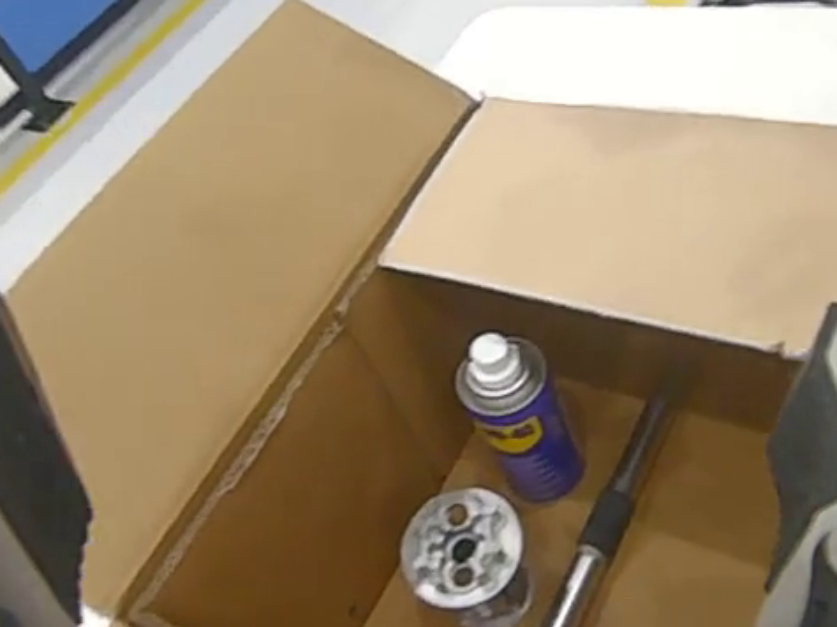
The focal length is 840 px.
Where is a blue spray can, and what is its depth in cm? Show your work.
Position in the image: (522, 435)
Edge pixels: (479, 432), (559, 402)
Apparent size = sqrt((559 - 479)^2 + (432 - 402)^2) = 85 px
Physical size ≈ 4.0 cm
Depth = focal length * physical size / apparent size = 840 * 4.0 / 85 = 39.5 cm
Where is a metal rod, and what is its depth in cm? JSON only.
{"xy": [587, 548], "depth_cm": 40.9}
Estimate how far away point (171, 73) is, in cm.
236.6
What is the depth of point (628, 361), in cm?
41.5
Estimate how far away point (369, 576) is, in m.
0.436
